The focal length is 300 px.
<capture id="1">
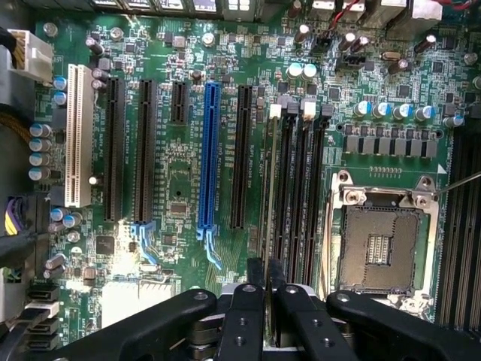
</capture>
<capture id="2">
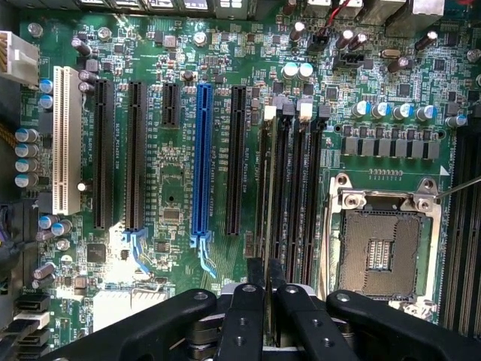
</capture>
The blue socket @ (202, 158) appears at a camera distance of 17.9 centimeters.
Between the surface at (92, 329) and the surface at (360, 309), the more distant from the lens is the surface at (92, 329).
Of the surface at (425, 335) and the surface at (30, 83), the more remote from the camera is the surface at (30, 83).
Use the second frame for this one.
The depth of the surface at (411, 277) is 19.1 centimeters.
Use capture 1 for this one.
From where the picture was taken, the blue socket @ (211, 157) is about 18.2 centimeters away.
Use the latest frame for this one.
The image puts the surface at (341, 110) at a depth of 18.3 centimeters.
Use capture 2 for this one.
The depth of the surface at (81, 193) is 18.4 centimeters.
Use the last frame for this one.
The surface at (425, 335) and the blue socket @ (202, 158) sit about 13.6 centimeters from each other.
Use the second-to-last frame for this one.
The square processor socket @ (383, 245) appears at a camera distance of 19.6 centimeters.
